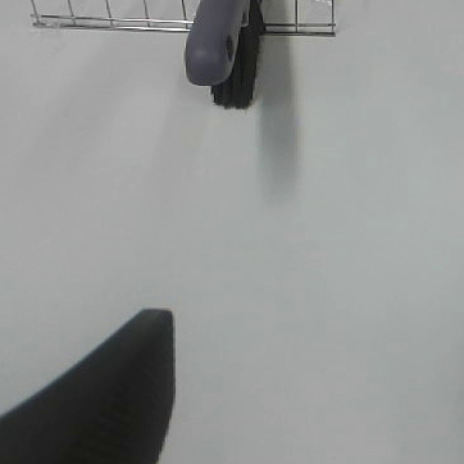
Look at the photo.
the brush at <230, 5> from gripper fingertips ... 35.8cm
